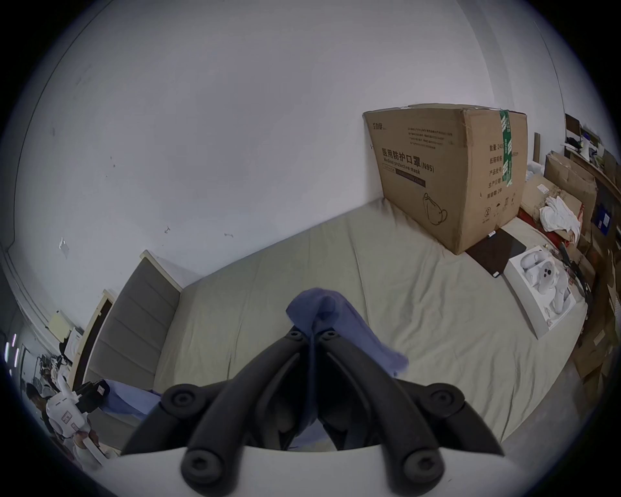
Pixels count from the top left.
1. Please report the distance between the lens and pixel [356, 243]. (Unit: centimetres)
78.8
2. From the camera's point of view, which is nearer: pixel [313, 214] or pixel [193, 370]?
pixel [193, 370]
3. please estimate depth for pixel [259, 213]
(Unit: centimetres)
94.8
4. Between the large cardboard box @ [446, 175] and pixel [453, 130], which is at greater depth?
large cardboard box @ [446, 175]
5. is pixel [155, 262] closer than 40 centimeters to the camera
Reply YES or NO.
NO
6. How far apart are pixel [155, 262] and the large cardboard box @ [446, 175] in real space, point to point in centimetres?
157.9
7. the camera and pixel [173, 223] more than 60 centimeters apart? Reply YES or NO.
YES
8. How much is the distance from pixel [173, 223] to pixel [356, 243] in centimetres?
99.5
